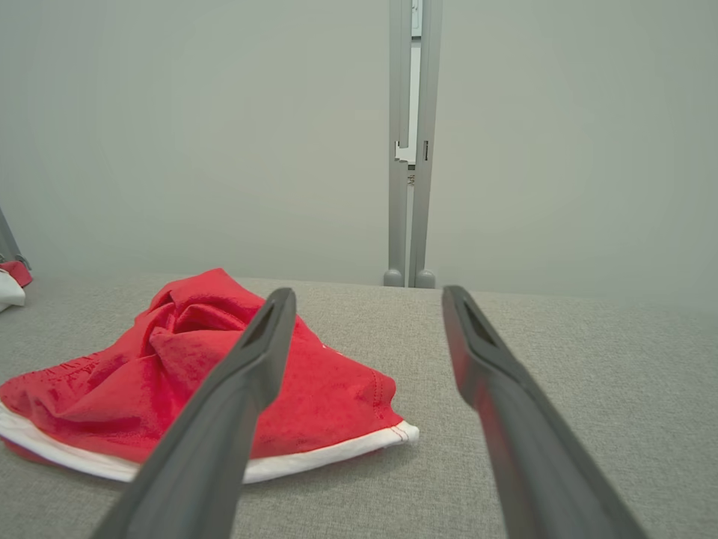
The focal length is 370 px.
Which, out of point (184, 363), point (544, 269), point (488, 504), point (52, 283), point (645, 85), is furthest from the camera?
point (544, 269)

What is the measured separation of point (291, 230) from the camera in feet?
2.58

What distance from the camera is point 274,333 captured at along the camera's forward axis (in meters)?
0.09

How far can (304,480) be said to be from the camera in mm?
230

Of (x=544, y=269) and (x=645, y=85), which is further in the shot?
(x=544, y=269)

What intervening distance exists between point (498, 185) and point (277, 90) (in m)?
0.44

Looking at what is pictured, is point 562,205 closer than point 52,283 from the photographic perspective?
No

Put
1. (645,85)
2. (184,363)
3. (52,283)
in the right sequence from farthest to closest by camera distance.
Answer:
(645,85), (52,283), (184,363)

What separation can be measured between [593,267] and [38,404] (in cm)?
83.6

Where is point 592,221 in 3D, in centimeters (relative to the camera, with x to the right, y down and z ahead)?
(43.6, -9.0, 68.5)

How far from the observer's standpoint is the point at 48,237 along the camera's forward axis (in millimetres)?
887

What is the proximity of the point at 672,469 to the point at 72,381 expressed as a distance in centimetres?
41.4

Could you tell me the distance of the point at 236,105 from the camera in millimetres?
691

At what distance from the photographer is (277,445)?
0.705ft

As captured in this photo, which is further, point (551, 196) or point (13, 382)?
point (551, 196)

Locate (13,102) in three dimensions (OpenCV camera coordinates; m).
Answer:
(-0.738, -0.357, 0.745)

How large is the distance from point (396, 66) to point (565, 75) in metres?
0.28

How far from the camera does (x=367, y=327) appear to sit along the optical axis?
380mm

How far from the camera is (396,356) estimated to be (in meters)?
0.33

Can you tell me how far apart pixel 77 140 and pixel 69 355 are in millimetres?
643

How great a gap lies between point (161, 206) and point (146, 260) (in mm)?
153

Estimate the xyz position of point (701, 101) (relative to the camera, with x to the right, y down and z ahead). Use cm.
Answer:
(55.1, -27.0, 57.3)

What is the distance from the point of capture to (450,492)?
0.22m
